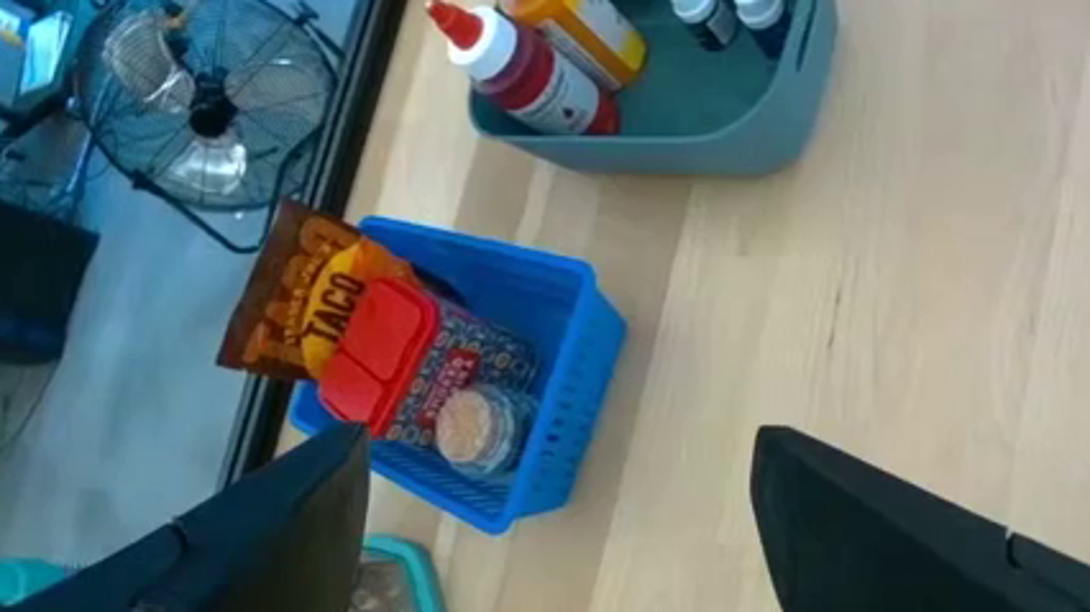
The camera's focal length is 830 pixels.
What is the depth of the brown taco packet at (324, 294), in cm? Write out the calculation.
True span ≈ 7.5 cm
Edge pixels: (288, 377), (354, 227)
Span in the image = √((354 − 288)² + (377 − 227)²) = 164 px
Distance from the camera = focal length × true span ÷ span in the image = 830 × 7.5 ÷ 164 = 38.0 cm
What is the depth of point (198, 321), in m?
2.218
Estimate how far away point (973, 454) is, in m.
0.278
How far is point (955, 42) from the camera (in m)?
0.317
